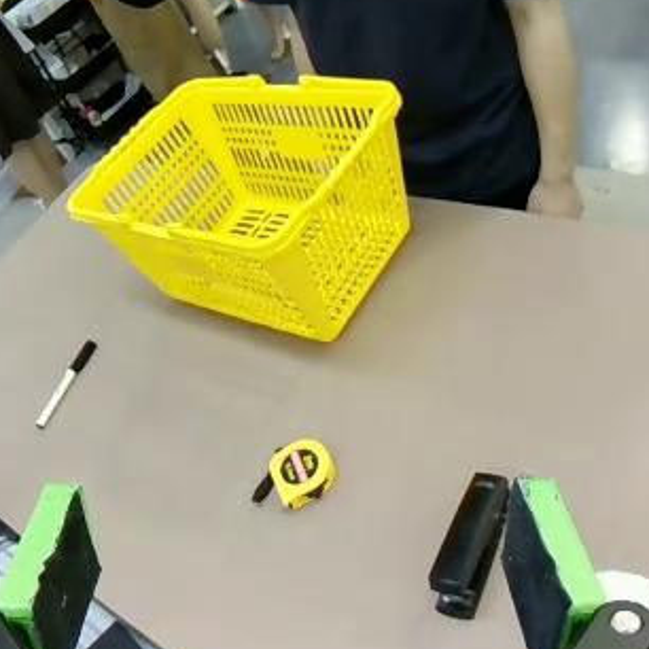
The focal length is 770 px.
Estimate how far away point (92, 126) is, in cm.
337.3
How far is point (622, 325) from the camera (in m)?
0.69
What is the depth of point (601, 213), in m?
2.08
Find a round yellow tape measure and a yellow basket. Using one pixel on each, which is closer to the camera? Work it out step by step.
Round yellow tape measure: at (300, 474), depth: about 70.4 cm
Yellow basket: at (253, 196), depth: about 106.0 cm
Comparison: 70.4 < 106.0
Answer: round yellow tape measure
